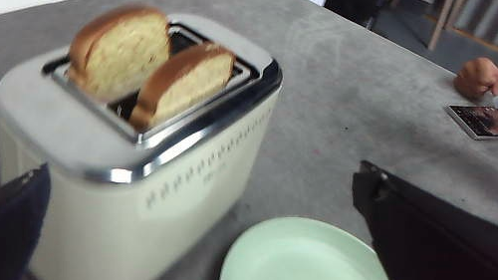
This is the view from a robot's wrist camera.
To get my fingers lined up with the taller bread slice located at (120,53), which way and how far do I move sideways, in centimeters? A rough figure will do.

Left by 7 cm.

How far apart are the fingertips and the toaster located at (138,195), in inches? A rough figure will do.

8 in.

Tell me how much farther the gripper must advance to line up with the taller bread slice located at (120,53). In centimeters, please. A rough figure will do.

26 cm.

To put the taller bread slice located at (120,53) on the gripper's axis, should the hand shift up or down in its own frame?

Down.

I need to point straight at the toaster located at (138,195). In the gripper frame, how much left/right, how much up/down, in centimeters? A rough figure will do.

Left by 5 cm, down by 11 cm.

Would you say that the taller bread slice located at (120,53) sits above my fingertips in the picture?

Yes.

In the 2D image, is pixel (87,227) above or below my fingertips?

Below.

